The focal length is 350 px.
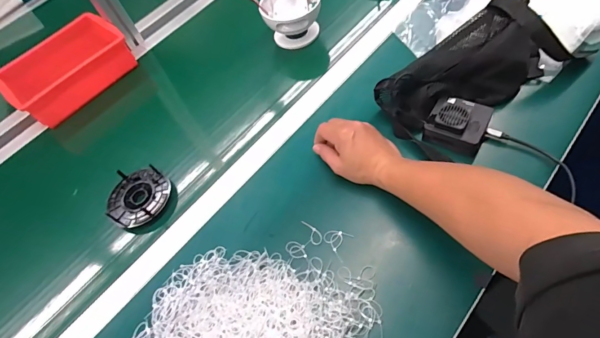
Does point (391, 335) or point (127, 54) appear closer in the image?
point (391, 335)

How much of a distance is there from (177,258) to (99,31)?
0.61 m

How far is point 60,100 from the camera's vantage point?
67.1 cm

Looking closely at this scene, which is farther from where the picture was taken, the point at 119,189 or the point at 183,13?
the point at 183,13

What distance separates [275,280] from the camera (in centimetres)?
44.4

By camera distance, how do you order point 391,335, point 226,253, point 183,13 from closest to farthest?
1. point 391,335
2. point 226,253
3. point 183,13

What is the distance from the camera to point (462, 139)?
1.594ft

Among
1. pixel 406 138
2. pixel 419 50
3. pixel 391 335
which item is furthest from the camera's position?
pixel 419 50

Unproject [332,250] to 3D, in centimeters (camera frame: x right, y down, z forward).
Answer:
(4.3, 10.7, 46.8)

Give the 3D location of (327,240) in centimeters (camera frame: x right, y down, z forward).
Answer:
(3.7, 9.6, 47.6)

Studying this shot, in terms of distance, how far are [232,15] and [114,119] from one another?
1.122 ft

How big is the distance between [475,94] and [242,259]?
0.42 m

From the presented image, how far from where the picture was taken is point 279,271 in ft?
1.49

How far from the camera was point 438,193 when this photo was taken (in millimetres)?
386

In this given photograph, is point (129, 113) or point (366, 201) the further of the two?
point (129, 113)

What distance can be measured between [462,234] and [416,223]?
0.332ft

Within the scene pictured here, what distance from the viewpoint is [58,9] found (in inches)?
41.79

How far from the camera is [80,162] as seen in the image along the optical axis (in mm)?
781

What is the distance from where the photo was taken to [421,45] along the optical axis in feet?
2.07

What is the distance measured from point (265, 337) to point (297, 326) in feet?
0.12

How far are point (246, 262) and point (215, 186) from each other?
150 mm

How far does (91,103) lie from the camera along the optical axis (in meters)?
0.72

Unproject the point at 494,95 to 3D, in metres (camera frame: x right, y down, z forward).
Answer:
(0.294, -0.111, 0.537)
